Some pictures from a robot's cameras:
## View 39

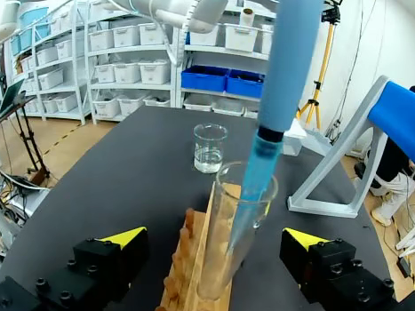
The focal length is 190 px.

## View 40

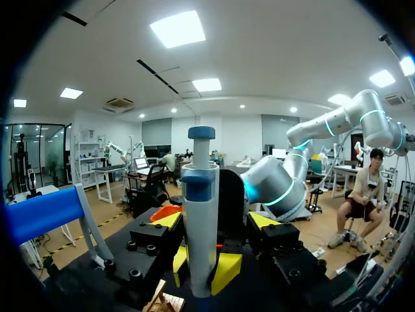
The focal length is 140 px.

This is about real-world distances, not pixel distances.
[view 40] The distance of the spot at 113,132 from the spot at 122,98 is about 192.1cm.
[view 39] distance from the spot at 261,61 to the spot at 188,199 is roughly 210.7cm
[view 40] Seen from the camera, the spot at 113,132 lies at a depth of 413.3cm.
